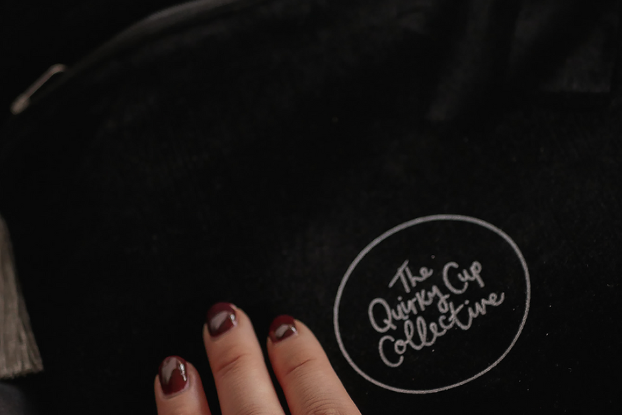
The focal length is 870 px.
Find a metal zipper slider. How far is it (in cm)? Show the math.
Position in the image: (34, 89)
Opposite edges: (11, 111), (63, 64)
Apparent span = sqrt((63 - 11)^2 + (111 - 64)^2) = 70 px
Actual span ≈ 2.5 cm
Depth = focal length * actual span / apparent span = 870 * 2.5 / 70 = 31.1 cm
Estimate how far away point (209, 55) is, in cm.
29.2
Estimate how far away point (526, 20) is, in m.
0.29
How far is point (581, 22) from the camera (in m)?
0.28
